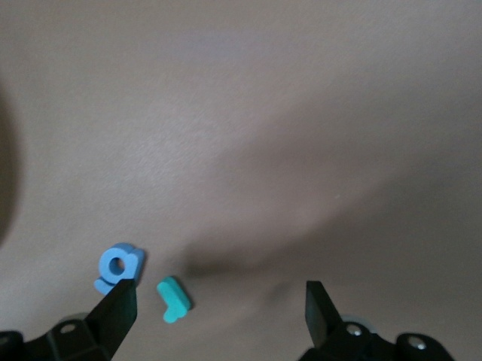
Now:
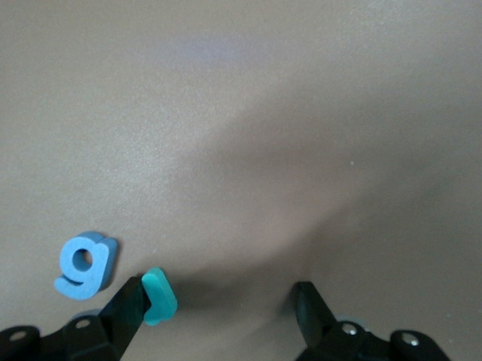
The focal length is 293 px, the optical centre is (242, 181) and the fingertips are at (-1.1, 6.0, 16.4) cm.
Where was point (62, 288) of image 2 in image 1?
[100, 287]
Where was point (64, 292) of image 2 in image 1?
[101, 291]
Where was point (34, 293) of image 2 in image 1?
[77, 290]
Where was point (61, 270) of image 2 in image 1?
[100, 273]
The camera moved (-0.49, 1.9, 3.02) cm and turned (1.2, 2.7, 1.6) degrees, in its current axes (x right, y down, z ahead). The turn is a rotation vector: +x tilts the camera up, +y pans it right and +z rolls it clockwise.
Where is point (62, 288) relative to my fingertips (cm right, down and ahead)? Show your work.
Match in image 1: (100, 287)
Lens distortion: small
Corrected for the turn = (100, 287) rotated by (-1.2, -2.7, -1.6) degrees = (85, 301)
Disparity in x = 85 - 62 = 23 px
Pixels from centre = 85 - 242 = -157 px
Depth = (focal length × move right - pixels from centre × move ahead) / disparity = (293 × (-0.49) - (-157) × 3.02) / 23 = (-143.57 - (-474.14)) / 23 = 330.57 / 23 = 14.4 cm
Right of the camera = (x - centre x) × depth / focal length = (62 - 242) × 14.4 / 293 = -8.8 cm
Down from the camera = (y - centre y) × depth / focal length = (288 - 181) × 14.4 / 293 = 5.3 cm
Offset = (right, down, depth) - fingertips = (-8.8, 5.3, 14.4) - (-1.1, 6.0, 16.4) = (-7.7, -0.7, -2.0) cm
Would the fingertips close on that exact spot? no
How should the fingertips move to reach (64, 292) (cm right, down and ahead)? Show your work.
Match in image 1: (101, 291)
Lens distortion: small
Corrected for the turn = (101, 291) rotated by (-1.2, -2.7, -1.6) degrees = (86, 305)
Disparity in x = 86 - 64 = 22 px
Pixels from centre = 86 - 242 = -156 px
Depth = (focal length × move right - pixels from centre × move ahead) / disparity = (293 × (-0.49) - (-156) × 3.02) / 22 = (-143.57 - (-471.12)) / 22 = 327.55 / 22 = 14.9 cm
Right of the camera ≈ -9.2 cm
Down from the camera ≈ 5.8 cm
Offset = (right, down, depth) - fingertips = (-9.2, 5.8, 14.9) - (-1.1, 6.0, 16.4) = (-8.1, -0.2, -1.5) cm
Would the fingertips close on that exact spot? no
